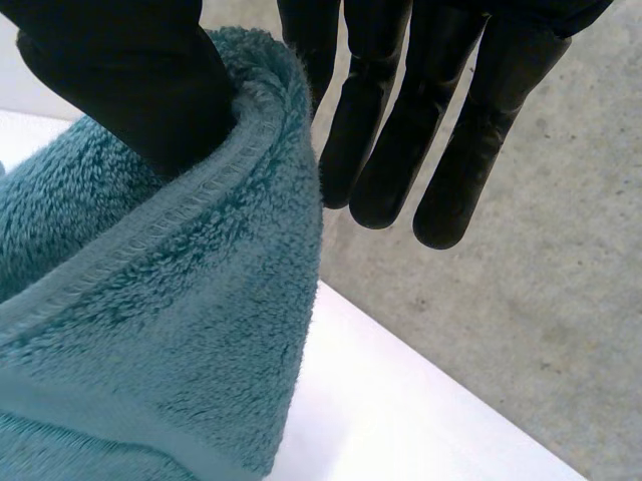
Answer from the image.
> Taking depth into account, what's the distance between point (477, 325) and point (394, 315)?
5.3 inches.
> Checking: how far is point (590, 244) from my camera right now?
21.8 inches.
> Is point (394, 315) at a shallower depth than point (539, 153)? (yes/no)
No.
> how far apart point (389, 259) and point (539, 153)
10.9 inches.
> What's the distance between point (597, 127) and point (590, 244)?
6.3 inches.
